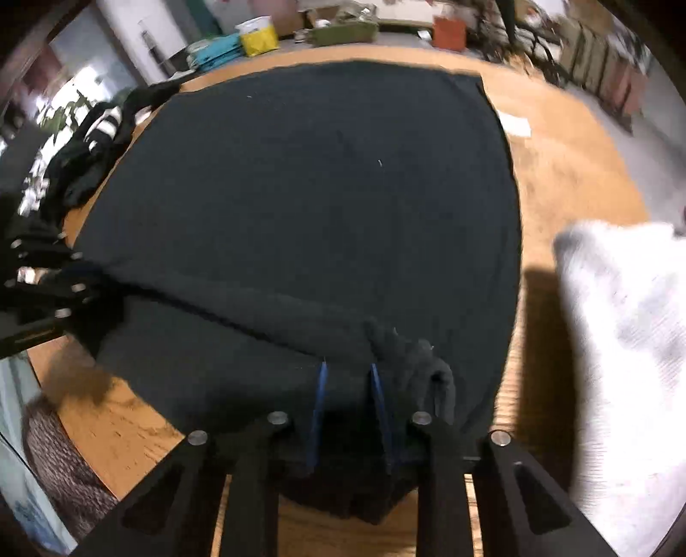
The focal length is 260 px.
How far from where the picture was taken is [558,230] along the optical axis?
0.129 meters

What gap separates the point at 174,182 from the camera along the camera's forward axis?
192 mm

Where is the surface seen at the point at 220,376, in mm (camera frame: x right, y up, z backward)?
(-66, -43, -124)

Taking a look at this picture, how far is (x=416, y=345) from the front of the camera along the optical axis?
0.380 ft

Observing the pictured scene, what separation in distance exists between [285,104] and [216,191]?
0.124 m

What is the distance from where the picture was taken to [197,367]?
12.8cm

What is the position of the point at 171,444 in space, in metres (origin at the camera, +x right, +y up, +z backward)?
(-0.110, -0.093, -0.120)

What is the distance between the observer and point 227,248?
15.4 centimetres

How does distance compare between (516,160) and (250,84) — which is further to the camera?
(250,84)

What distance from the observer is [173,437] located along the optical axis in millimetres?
121

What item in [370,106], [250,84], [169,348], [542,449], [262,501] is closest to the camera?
[262,501]

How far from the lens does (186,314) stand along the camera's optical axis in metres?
0.142

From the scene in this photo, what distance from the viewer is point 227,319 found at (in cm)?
13.4

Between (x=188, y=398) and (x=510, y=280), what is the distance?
0.192 metres

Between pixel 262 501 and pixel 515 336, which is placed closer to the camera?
pixel 262 501

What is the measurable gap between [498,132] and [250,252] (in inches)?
8.73

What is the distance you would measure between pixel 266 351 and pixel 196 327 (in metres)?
0.051
